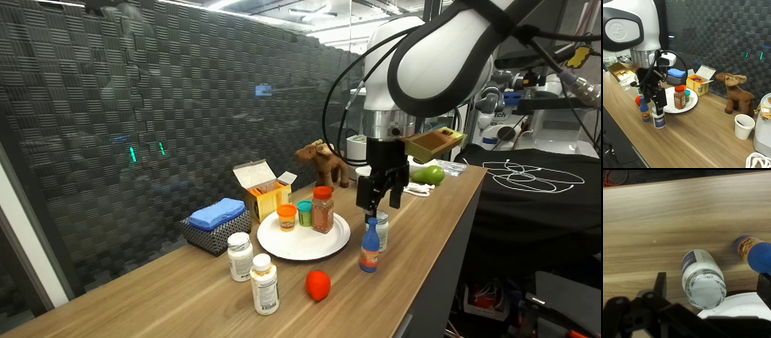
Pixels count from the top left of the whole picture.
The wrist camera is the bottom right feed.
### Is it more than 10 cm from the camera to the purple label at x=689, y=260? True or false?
true

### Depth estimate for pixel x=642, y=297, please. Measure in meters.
0.111 m

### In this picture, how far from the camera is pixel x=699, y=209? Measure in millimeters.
225 mm

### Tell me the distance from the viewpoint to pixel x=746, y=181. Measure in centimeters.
21.8 cm

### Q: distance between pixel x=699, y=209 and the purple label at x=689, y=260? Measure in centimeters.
7.0 cm

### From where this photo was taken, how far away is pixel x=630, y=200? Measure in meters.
0.219 m

